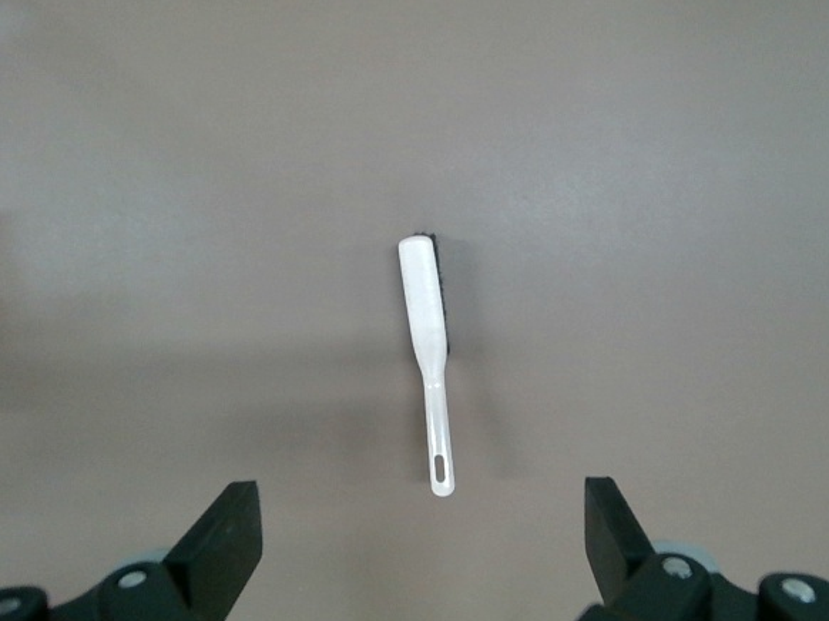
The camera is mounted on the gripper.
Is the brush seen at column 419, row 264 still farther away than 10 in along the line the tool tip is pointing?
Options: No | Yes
Yes

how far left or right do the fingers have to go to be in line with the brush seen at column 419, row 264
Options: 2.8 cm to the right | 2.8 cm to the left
2.8 cm to the left

